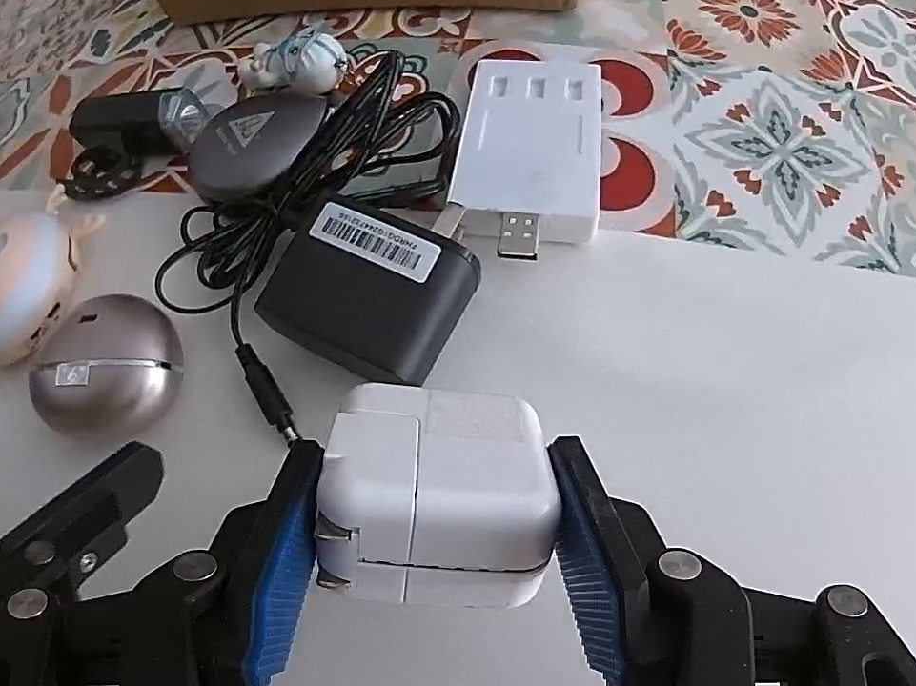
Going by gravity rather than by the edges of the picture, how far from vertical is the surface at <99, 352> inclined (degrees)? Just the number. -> 84
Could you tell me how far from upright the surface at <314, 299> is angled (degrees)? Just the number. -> 79
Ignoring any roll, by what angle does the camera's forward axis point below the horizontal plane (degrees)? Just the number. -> 65
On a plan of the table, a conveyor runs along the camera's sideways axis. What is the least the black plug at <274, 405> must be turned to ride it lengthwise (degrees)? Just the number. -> 59
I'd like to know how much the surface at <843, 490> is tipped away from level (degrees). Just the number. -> 0
